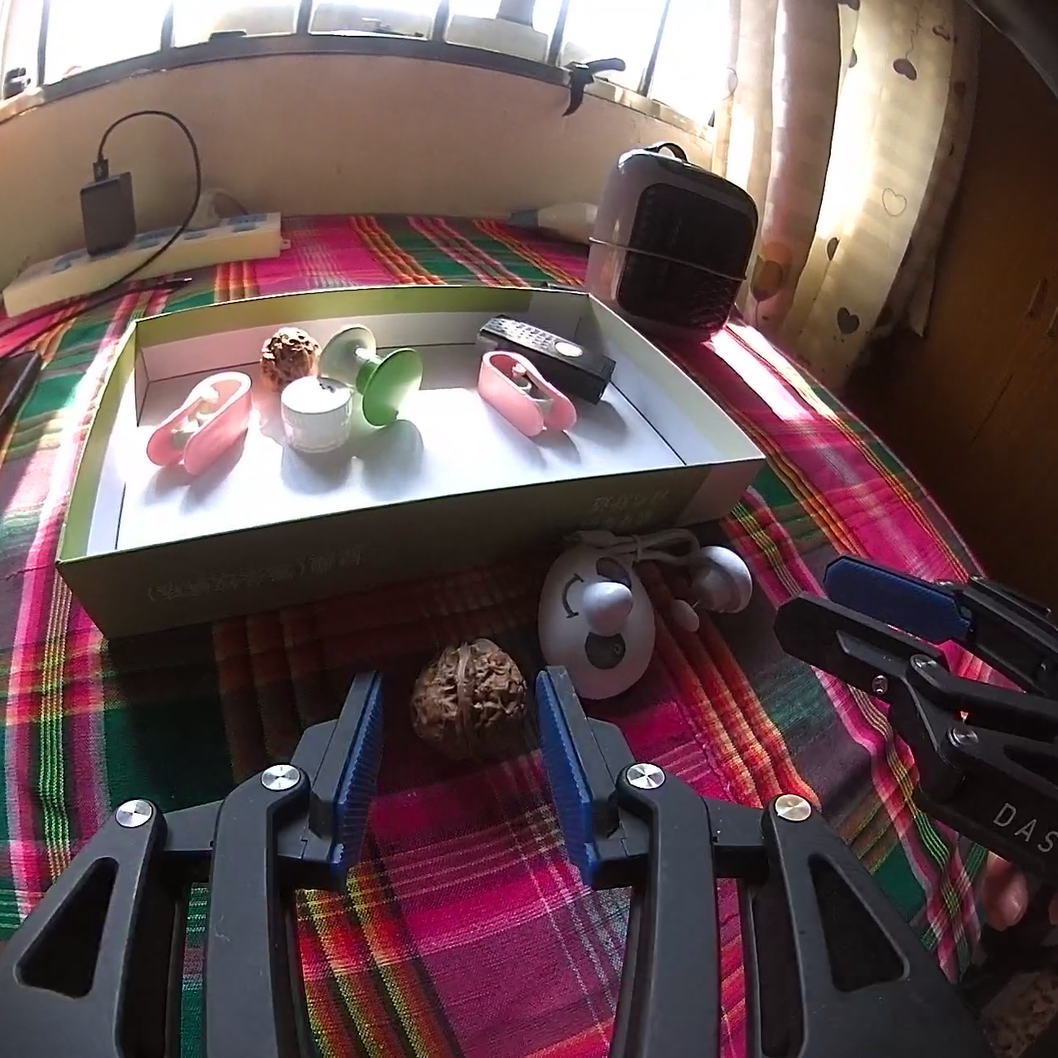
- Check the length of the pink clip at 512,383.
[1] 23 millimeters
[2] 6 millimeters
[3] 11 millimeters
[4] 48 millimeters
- [4]
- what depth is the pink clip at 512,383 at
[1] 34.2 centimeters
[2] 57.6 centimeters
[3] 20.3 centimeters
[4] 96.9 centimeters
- [3]
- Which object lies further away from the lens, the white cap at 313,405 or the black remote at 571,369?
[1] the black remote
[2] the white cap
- [1]
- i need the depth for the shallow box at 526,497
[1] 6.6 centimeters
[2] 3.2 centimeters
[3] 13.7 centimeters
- [3]
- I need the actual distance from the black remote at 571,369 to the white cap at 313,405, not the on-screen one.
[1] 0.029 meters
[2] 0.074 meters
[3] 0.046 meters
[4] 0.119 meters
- [4]
